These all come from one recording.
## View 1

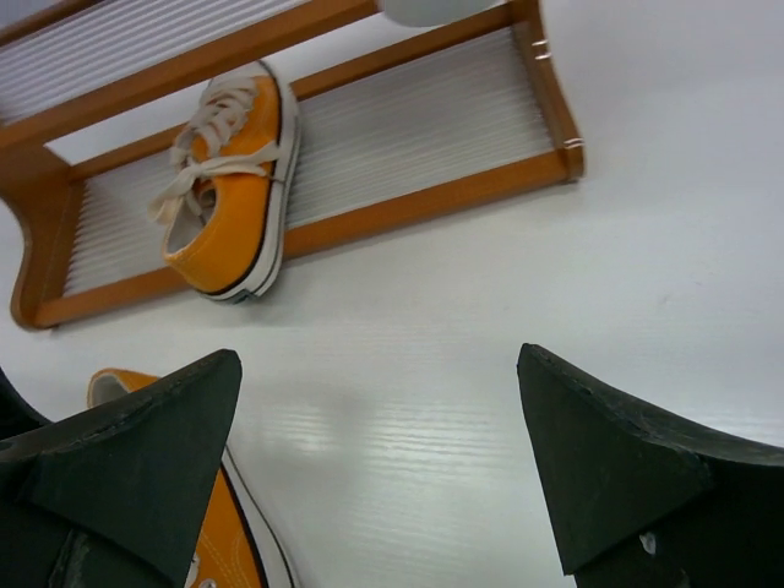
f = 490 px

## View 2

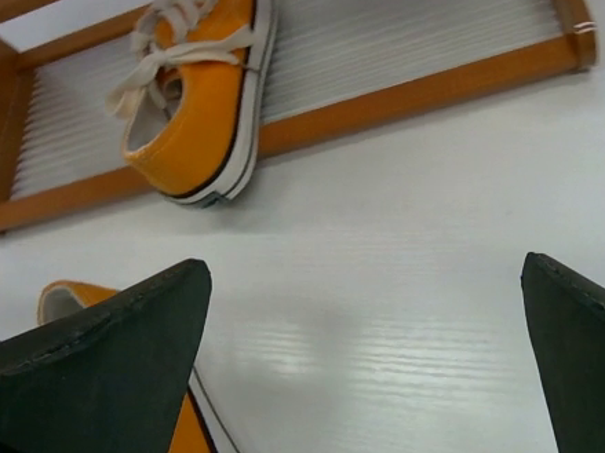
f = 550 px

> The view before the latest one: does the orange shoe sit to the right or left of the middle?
Left.
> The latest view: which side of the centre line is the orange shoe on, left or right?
Left.
